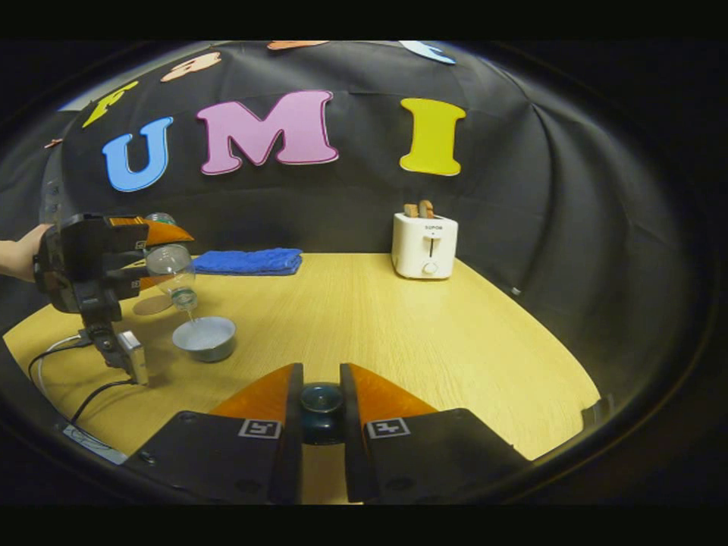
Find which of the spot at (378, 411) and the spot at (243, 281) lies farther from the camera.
The spot at (243, 281).

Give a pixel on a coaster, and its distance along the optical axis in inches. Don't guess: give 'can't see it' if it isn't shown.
(151, 304), 12.4 inches

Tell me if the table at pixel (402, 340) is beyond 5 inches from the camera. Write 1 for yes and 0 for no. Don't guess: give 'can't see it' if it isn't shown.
1

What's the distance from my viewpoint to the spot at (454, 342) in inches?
11.6 inches.

